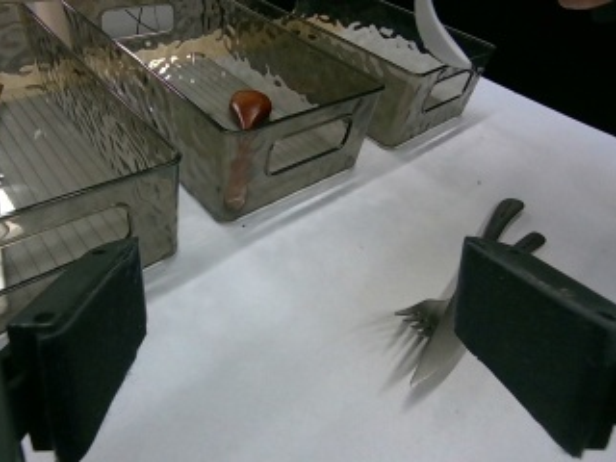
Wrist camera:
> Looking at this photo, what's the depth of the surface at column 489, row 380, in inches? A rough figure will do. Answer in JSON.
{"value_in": 10}
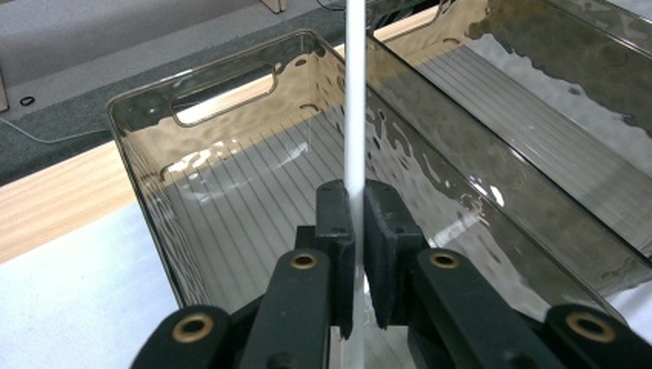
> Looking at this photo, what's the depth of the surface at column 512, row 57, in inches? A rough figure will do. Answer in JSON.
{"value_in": 13}
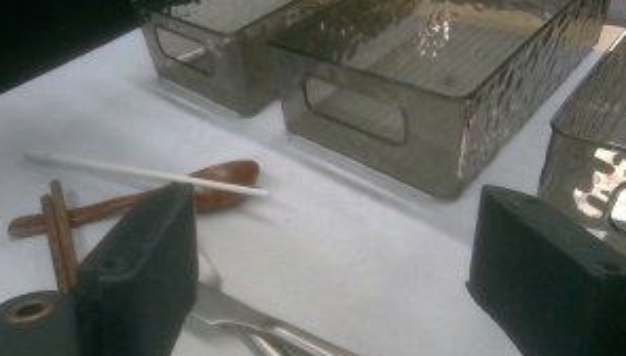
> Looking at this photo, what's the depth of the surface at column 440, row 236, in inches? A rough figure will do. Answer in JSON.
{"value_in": 11}
